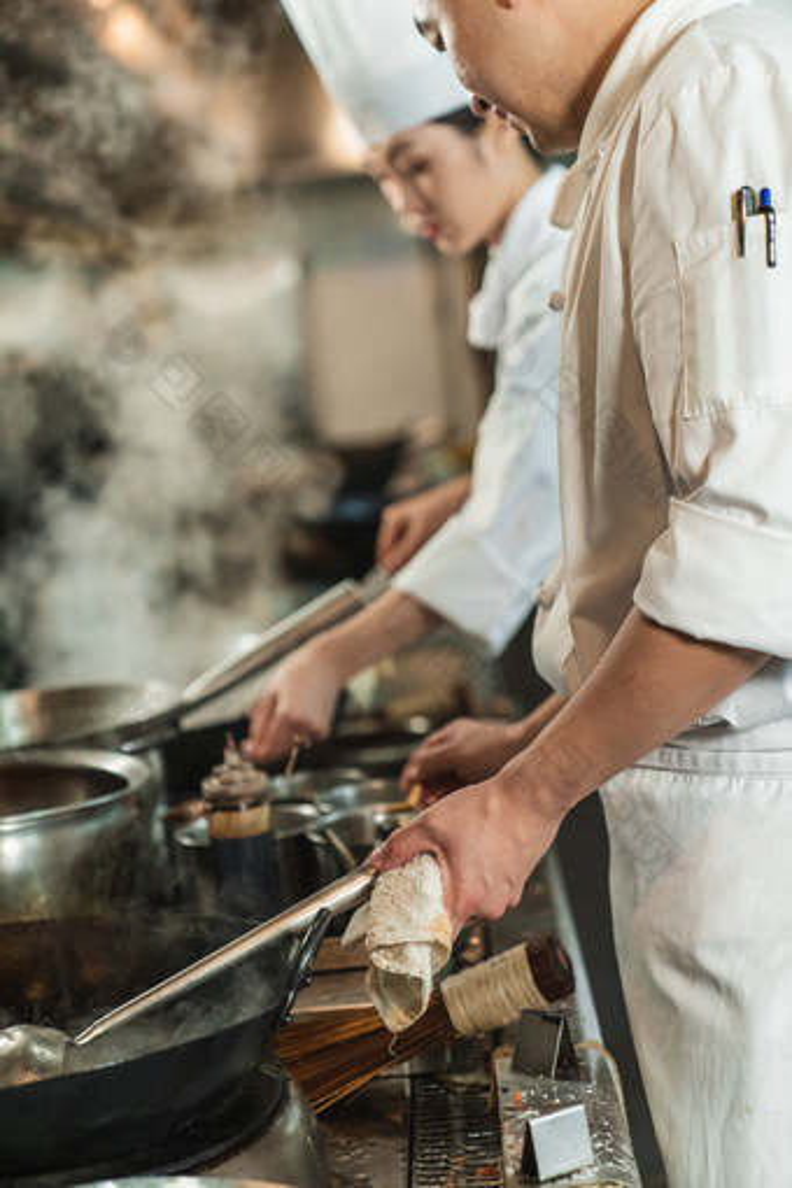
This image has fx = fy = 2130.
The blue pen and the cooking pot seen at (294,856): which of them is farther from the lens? That's the cooking pot.
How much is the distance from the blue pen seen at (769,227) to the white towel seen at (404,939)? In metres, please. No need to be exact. Close to 0.6 metres.
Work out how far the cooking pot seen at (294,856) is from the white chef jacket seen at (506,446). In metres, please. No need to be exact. I'd say 0.7 metres.
